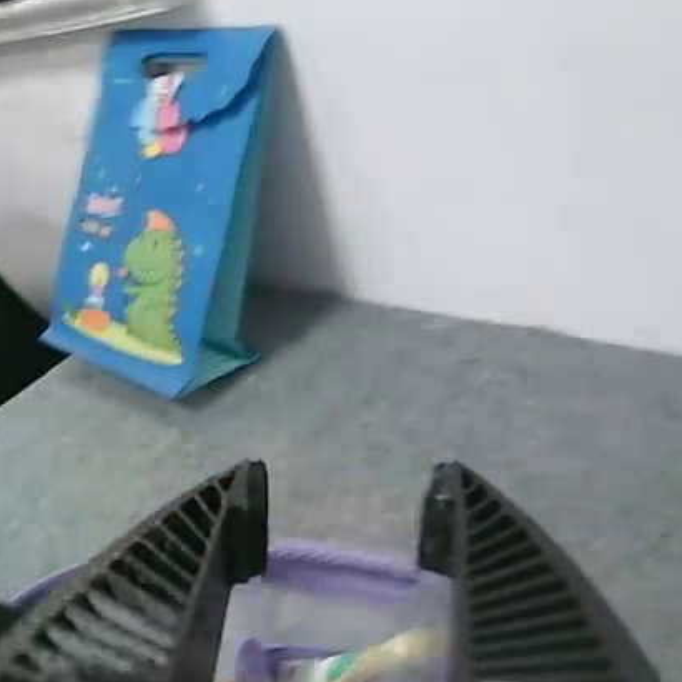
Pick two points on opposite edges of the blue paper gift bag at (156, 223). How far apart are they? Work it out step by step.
Real size ≈ 27.4 cm
Edge pixels: (146, 386), (168, 31)
Apparent size = √((168 - 146)² + (386 - 31)²) = 356 px
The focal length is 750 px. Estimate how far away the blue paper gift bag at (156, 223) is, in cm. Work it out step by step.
Depth = focal length · real size / apparent size = 750 · 27.4 / 356 = 57.7 cm
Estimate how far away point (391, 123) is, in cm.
50.1
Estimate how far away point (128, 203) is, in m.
0.595
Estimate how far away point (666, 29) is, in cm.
36.7
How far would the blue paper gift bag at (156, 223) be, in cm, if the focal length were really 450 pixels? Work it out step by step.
Depth = focal length · real size / apparent size = 450 · 27.4 / 356 = 34.6 cm
